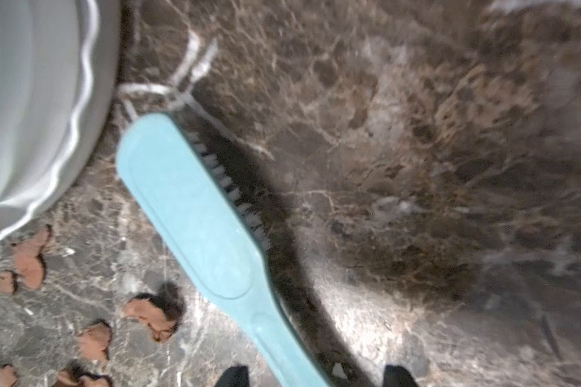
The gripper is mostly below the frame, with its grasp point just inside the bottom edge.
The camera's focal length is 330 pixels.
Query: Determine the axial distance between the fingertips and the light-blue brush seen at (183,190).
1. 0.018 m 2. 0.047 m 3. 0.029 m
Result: 2
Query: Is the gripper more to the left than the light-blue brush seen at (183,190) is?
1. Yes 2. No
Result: 2
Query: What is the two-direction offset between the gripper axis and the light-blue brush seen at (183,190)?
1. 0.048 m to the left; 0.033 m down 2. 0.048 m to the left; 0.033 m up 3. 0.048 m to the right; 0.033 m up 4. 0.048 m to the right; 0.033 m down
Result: 2
